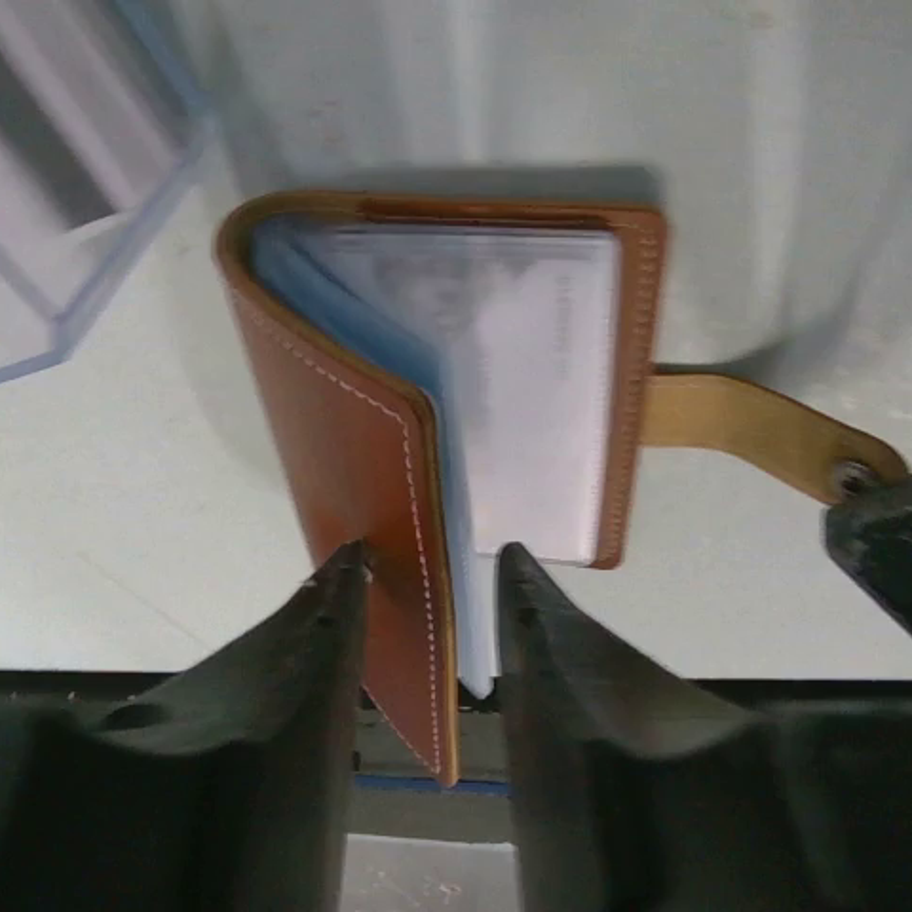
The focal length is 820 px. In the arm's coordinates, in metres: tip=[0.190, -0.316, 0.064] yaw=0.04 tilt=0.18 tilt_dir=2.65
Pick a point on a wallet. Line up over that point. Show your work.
Wallet: pixel (445, 318)
Where the gripper would land: (428, 561)
Gap right in the picture ≈ -0.004 m
Gap up in the picture ≈ 0.017 m
Picture right, in the arm's axes = (cos(yaw), sin(yaw)) = (cos(0.04), sin(0.04)) = (0.999, 0.040)
Picture up, in the arm's axes = (-sin(yaw), cos(yaw)) = (-0.040, 0.999)
Move = gap right × picture right + gap up × picture up = -0.004 × (0.999, 0.040) + 0.017 × (-0.040, 0.999) = (-0.005, 0.017) m
Goal = tip + move = (0.190, -0.316) + (-0.005, 0.017) = (0.185, -0.299) m
Distance to move = √((-0.005)² + 0.017²) = 0.018 m
Lined up to begin with (within 0.02 m)? 0.018 < 0.02, so yes
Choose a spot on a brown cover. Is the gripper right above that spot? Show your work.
Brown cover: pixel (350, 417)
Where the gripper would land: (428, 561)
Gap right in the picture ≈ -0.013 m
Gap up in the picture ≈ 0.033 m
Picture right, in the arm's axes = (cos(yaw), sin(yaw)) = (cos(0.04), sin(0.04)) = (0.999, 0.040)
Picture up, in the arm's axes = (-sin(yaw), cos(yaw)) = (-0.040, 0.999)
Move = gap right × picture right + gap up × picture up = -0.013 × (0.999, 0.040) + 0.033 × (-0.040, 0.999) = (-0.014, 0.032) m
Goal = tip + move = (0.190, -0.316) + (-0.014, 0.032) = (0.176, -0.284) m
Distance to move = √((-0.014)² + 0.032²) = 0.035 m
Lined up (within 0.02 m)? 0.035 ≥ 0.02, so no
